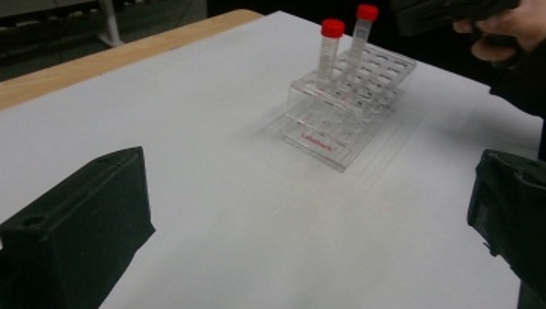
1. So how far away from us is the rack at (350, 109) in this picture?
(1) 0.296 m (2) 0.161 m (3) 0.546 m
1
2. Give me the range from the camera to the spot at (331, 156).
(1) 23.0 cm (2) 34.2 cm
2
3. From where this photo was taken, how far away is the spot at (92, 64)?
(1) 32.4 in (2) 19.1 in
2
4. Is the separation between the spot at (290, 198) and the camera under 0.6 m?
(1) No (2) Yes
2
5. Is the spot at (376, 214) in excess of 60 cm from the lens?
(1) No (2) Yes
1
